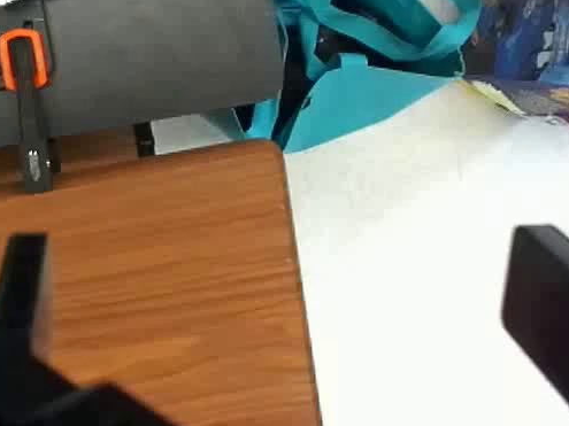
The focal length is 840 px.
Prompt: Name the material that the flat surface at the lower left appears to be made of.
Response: Brown wood or wood-grain laminate

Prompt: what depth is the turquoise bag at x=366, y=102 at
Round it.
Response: 106 centimetres

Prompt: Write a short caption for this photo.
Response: Wooden surface beside bags on white

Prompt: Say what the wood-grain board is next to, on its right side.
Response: The wood-grain board is next to a plain white surface.

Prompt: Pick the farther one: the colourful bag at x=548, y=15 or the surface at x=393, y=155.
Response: The surface at x=393, y=155

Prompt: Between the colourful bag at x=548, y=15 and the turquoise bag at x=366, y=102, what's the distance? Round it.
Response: 25 centimetres

